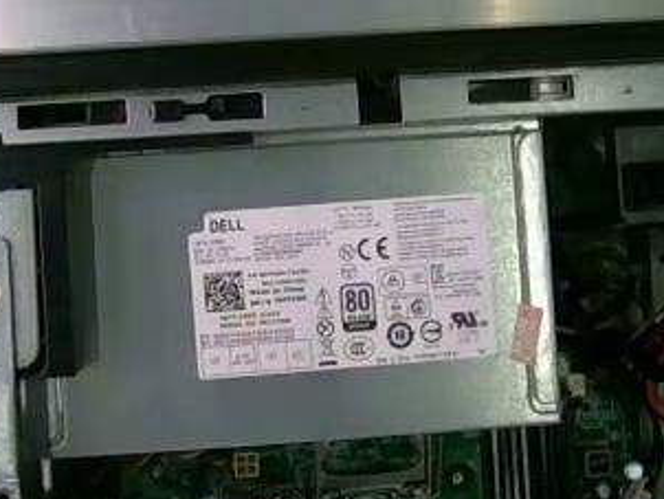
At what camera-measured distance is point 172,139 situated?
0.211 meters

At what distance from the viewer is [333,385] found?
227 millimetres

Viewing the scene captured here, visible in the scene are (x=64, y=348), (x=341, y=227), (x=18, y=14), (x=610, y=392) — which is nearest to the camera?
(x=64, y=348)

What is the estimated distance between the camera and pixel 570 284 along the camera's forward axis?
0.385m

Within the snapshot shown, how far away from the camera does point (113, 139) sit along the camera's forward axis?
0.206 meters

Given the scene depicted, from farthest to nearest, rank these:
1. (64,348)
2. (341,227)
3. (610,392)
(610,392) > (341,227) > (64,348)

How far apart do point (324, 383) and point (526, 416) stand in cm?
5.3

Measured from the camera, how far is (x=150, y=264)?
21.8 centimetres

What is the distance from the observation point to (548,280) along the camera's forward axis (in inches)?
9.25

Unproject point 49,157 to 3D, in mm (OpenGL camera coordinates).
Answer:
(-68, 22, -203)

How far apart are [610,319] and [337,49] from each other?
213 mm

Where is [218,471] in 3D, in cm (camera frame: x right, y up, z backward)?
(-4.7, -9.0, -36.0)

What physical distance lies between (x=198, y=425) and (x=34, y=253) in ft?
0.199

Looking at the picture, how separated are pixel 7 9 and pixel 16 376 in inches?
8.48

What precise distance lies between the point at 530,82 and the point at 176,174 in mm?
92

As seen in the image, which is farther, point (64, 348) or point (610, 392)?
point (610, 392)

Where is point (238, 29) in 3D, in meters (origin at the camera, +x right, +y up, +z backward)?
(-0.041, 0.096, -0.374)

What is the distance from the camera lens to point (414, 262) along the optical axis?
22.9cm

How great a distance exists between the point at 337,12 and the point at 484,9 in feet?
0.217

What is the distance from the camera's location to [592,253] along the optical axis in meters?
0.390

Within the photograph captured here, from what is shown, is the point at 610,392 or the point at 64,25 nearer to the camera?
the point at 64,25

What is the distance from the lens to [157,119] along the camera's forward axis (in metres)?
0.207
